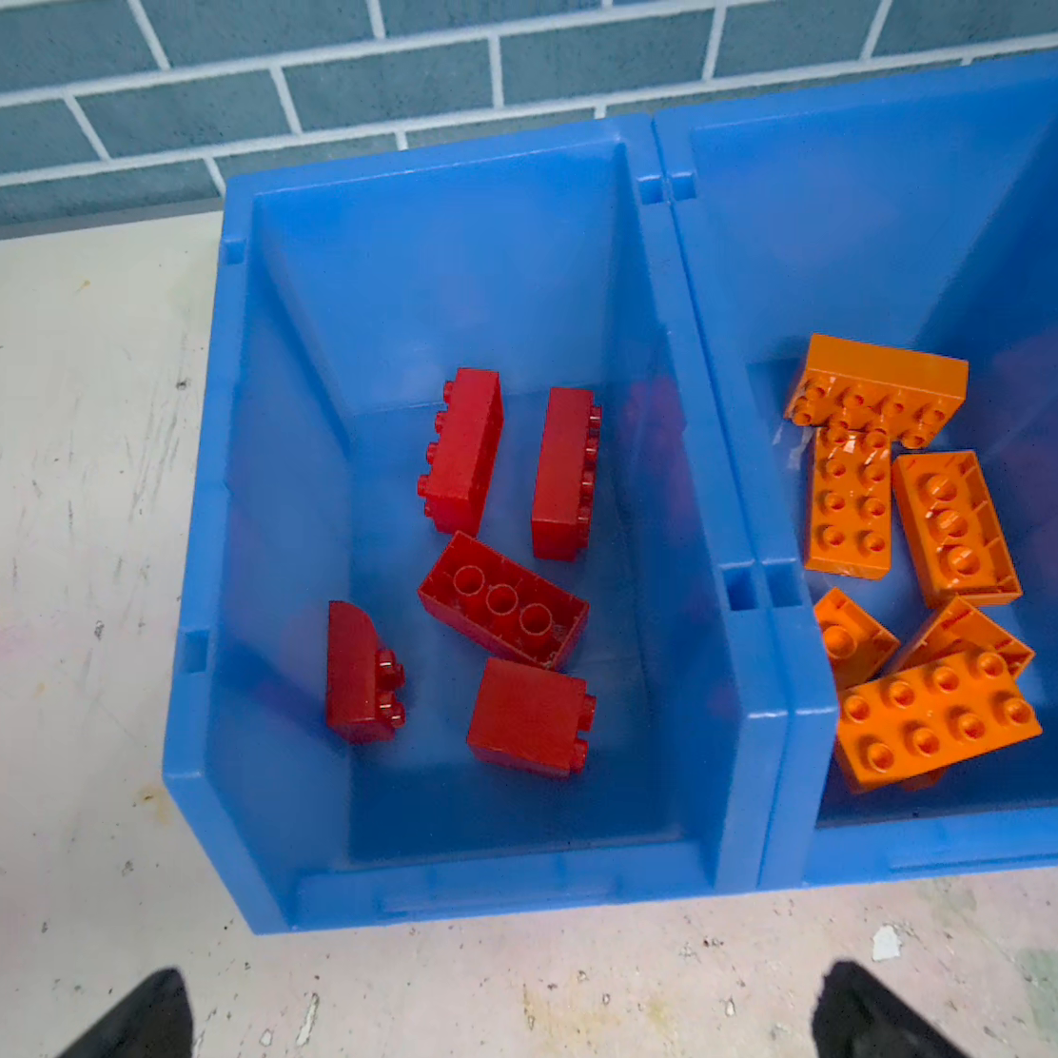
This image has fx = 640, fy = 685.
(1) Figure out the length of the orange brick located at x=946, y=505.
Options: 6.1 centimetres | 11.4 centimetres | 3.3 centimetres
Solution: 6.1 centimetres
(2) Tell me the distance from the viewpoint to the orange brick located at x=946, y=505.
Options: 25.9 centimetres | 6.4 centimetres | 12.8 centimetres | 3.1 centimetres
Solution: 25.9 centimetres
